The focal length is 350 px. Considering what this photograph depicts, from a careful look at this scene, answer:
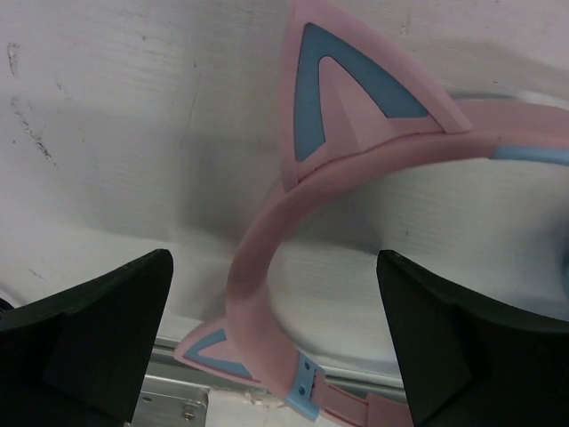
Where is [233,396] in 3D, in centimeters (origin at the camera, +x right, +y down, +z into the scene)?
(-3.7, 12.3, 23.7)

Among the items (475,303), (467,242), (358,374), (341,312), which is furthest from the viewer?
(358,374)

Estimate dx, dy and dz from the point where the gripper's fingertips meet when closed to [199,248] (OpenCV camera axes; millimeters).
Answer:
(-36, -2, 16)

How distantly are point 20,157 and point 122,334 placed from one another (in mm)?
94

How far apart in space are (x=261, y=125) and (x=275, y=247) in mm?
45

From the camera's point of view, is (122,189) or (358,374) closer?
(122,189)

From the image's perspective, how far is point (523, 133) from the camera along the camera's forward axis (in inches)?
3.54

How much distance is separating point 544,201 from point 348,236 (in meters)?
0.078

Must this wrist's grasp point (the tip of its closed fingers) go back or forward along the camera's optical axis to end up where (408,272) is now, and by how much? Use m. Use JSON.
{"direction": "back", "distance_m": 0.038}

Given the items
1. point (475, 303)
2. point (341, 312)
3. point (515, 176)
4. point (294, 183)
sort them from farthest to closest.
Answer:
point (341, 312) → point (515, 176) → point (294, 183) → point (475, 303)

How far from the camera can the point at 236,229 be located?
0.157 m

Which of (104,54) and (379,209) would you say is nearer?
(104,54)

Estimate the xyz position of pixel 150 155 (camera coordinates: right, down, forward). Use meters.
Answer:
(-0.054, -0.025, 0.138)

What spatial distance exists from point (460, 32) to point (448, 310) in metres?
0.082

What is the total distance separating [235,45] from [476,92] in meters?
0.081

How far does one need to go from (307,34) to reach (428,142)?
0.141 feet

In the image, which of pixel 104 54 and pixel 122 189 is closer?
pixel 104 54

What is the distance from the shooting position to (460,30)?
104 millimetres

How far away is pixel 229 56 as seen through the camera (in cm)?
11.3

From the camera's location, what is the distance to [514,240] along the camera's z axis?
148 millimetres

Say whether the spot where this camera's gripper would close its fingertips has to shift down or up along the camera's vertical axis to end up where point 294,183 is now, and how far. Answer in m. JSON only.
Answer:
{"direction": "up", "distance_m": 0.027}

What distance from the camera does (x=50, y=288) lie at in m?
0.193

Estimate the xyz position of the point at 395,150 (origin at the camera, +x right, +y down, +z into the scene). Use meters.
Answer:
(0.030, -0.019, 0.096)

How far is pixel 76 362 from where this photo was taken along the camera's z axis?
82 mm

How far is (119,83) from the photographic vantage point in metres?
0.121

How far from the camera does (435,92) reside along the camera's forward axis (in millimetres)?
89

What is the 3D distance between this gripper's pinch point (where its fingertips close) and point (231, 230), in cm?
2.3
